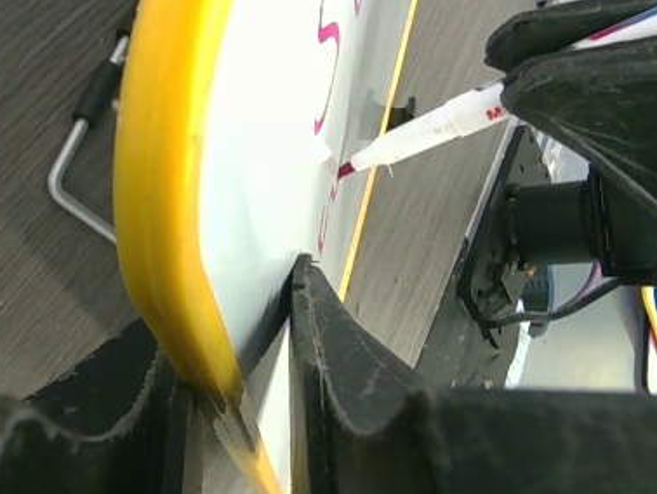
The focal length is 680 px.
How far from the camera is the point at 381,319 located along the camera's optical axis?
0.40m

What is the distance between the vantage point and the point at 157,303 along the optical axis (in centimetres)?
8.1

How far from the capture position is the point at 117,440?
6.0cm

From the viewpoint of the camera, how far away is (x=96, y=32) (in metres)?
0.25

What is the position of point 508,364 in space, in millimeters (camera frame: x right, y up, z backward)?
(133, -87, -536)

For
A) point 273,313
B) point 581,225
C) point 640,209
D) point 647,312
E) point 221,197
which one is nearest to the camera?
point 221,197

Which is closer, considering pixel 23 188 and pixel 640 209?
pixel 23 188

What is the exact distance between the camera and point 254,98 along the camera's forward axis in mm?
96

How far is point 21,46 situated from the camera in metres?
0.22

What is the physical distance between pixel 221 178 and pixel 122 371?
0.090 feet

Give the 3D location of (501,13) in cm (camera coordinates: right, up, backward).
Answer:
(15.0, 20.4, -59.8)

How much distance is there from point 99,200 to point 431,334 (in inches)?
10.22

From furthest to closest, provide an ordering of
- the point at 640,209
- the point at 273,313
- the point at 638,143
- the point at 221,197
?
the point at 640,209
the point at 638,143
the point at 273,313
the point at 221,197

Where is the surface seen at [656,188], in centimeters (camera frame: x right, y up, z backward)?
(8.1, 1.5, -17.8)

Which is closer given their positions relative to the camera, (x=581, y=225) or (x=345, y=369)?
(x=345, y=369)

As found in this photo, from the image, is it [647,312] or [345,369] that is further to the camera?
[647,312]

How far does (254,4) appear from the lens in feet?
0.28

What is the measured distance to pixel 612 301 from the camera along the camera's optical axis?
779 mm

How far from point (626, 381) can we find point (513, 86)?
72.4 cm

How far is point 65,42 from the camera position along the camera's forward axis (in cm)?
23.7

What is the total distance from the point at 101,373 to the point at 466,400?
5.6 cm

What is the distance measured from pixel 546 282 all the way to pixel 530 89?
462 millimetres
